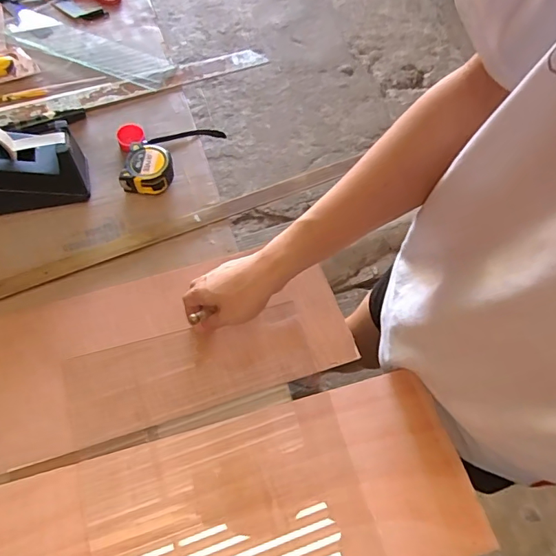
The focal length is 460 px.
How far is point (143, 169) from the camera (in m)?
0.619
